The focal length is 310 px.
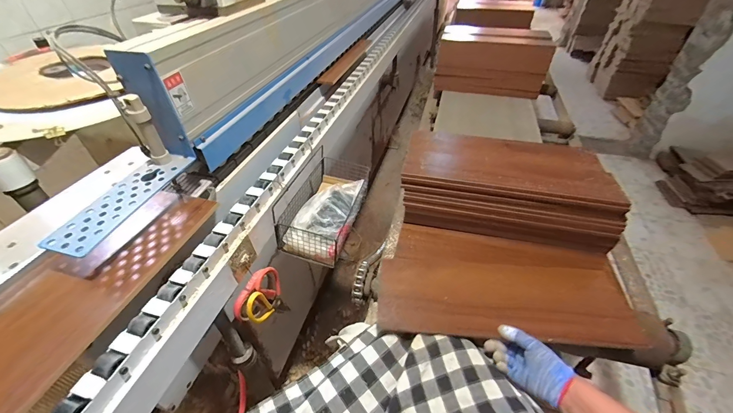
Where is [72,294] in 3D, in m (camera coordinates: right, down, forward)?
(-0.401, 0.120, 0.429)

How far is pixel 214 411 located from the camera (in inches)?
45.13

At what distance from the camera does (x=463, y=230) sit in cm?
78.1

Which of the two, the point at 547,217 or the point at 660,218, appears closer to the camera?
the point at 547,217

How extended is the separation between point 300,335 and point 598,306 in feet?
3.570

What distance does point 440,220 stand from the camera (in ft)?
2.568

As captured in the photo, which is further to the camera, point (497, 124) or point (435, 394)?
point (497, 124)

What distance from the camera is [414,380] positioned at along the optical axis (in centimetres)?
52.4

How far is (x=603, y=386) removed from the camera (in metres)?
1.237

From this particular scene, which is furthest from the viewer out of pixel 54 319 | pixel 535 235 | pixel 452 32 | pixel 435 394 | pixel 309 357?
pixel 452 32

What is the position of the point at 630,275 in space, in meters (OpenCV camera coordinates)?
(0.701, 0.183, 0.833)

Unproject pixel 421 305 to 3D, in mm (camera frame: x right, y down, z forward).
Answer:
(108, 192, 609)

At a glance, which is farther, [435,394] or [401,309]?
[401,309]

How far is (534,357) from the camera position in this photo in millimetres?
515

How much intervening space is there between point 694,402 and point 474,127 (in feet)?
4.605

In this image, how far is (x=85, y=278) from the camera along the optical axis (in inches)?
17.24

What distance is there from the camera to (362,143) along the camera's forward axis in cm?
163.2

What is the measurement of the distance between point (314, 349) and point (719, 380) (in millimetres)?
1646

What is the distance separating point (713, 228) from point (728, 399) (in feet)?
3.950

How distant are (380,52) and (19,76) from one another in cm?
122.7

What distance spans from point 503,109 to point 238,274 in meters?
1.286

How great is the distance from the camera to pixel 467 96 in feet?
4.790

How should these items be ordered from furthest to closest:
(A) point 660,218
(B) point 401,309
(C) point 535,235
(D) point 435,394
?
(A) point 660,218
(C) point 535,235
(B) point 401,309
(D) point 435,394
